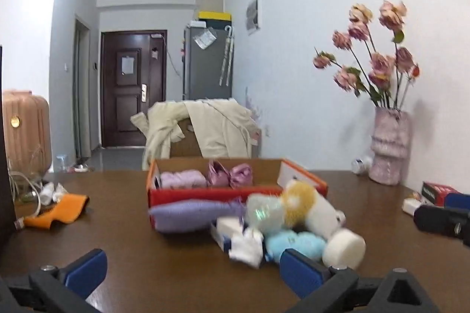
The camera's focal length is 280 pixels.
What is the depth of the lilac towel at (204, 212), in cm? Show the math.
True size ~ 12.8 cm
Edges: (154, 222), (244, 205)
Apparent size = sqrt((244 - 154)**2 + (222 - 205)**2) = 92 px
Depth = focal length * true size / apparent size = 280 * 12.8 / 92 = 39.0 cm
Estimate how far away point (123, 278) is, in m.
0.321
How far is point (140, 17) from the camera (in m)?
4.027
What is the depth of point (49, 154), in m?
0.666
